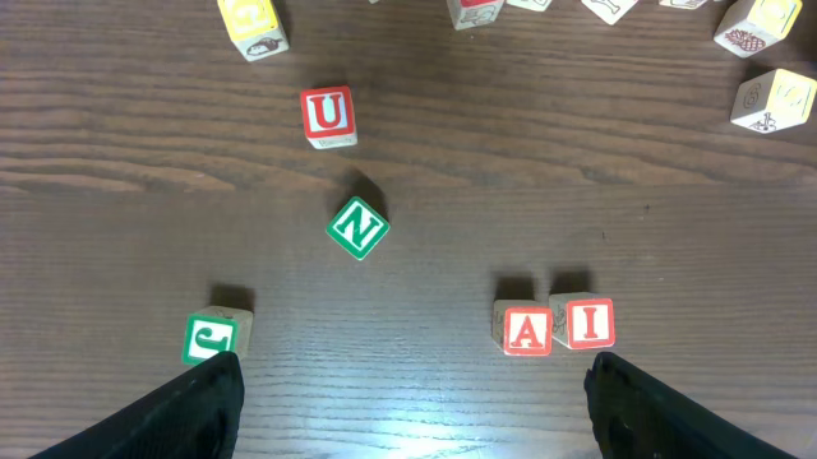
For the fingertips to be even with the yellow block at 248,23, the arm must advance 8.2 inches.
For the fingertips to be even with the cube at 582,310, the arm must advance 5.6 inches.
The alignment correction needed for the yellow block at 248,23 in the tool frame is 3.9 inches to the left and 2.9 inches up.
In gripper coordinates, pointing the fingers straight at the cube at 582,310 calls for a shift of 4.2 inches to the right and 3.5 inches down.
